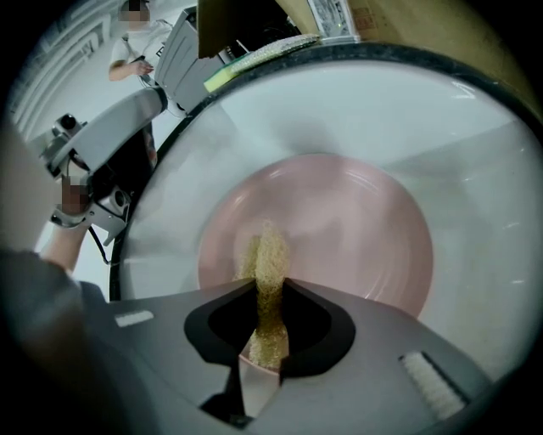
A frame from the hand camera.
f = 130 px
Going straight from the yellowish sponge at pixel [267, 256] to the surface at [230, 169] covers 18.4 centimetres.
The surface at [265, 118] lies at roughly 17.5 centimetres from the camera.
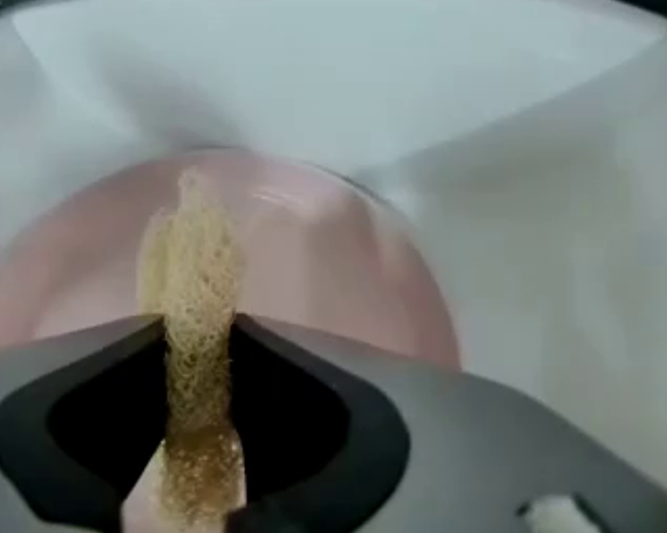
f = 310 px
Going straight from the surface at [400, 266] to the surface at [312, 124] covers 9.1 centimetres.
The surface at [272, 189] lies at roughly 19.6 centimetres from the camera.
